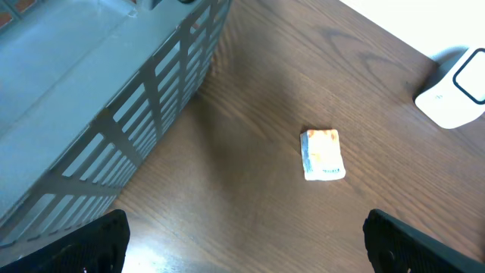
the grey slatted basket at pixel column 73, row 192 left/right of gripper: left
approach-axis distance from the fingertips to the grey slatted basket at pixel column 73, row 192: 0.058 metres
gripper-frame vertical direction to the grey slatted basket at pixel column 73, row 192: down
